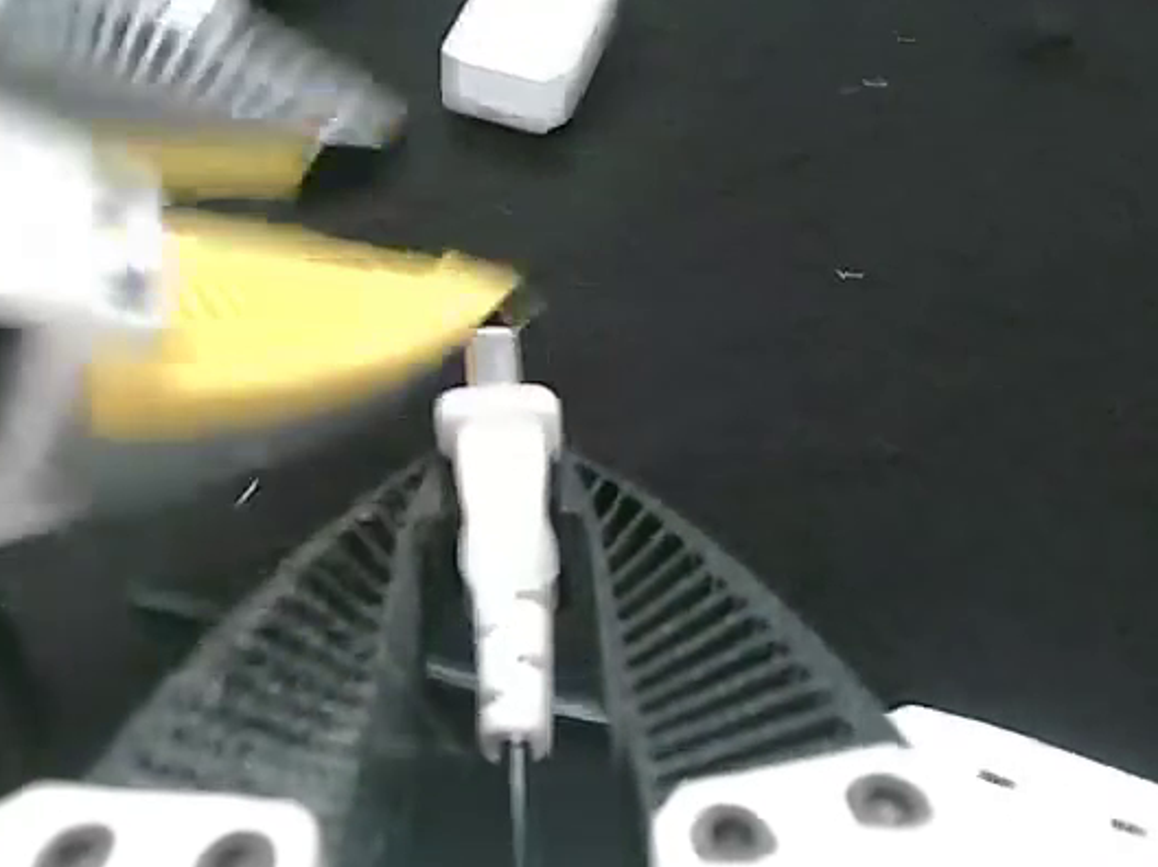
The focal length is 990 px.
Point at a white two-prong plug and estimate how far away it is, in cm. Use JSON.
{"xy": [495, 498], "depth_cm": 11.9}
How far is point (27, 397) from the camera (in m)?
0.090
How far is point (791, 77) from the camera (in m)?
0.266
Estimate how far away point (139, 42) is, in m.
0.133
